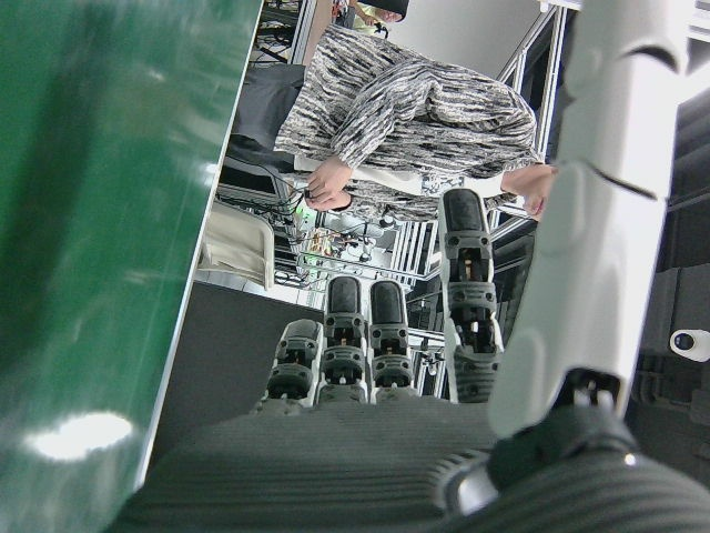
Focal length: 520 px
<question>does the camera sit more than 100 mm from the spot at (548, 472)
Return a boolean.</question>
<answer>false</answer>
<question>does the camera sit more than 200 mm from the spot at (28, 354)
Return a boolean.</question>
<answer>false</answer>
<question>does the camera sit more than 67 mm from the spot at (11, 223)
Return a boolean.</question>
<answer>true</answer>
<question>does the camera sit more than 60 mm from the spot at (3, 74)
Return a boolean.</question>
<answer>true</answer>
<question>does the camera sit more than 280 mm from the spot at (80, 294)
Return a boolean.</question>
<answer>false</answer>
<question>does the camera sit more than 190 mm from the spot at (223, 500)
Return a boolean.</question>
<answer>false</answer>
